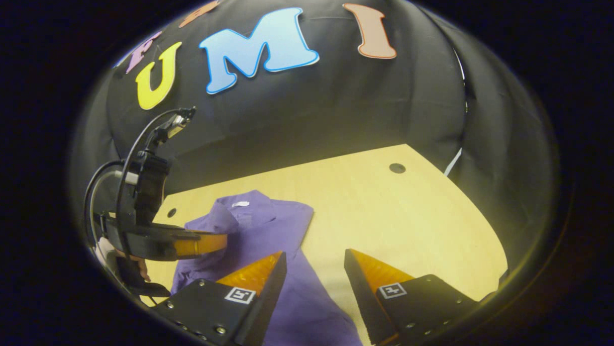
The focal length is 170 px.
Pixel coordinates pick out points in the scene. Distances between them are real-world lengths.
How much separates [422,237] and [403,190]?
0.533 feet

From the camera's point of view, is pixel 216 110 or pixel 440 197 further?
pixel 216 110

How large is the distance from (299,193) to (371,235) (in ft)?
0.79

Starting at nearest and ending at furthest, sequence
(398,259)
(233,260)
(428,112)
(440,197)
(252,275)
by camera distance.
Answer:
1. (252,275)
2. (398,259)
3. (233,260)
4. (440,197)
5. (428,112)

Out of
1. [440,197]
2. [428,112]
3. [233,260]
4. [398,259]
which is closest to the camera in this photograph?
[398,259]

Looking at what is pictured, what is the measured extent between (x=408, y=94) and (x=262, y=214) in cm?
66.0

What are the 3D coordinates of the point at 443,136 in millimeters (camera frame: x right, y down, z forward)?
(630, -206, 534)

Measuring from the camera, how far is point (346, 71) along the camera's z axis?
1.266 feet

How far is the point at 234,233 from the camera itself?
355 millimetres

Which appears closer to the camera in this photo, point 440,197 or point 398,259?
point 398,259

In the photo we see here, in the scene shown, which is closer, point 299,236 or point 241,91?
point 299,236

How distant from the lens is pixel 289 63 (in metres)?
0.35

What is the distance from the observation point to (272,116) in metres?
0.47

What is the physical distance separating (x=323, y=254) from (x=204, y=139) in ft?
1.82

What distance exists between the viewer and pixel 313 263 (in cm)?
27.0

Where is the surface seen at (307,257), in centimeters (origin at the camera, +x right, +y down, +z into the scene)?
(0.0, 19.2, 28.5)

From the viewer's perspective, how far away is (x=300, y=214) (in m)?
0.37

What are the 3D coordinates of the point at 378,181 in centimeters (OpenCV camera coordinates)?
(20.6, 2.7, 43.6)

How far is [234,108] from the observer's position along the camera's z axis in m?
0.43

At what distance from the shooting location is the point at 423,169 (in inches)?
17.14

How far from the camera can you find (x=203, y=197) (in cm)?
53.0

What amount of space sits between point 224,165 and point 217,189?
113 millimetres

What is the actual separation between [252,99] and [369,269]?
0.51 meters
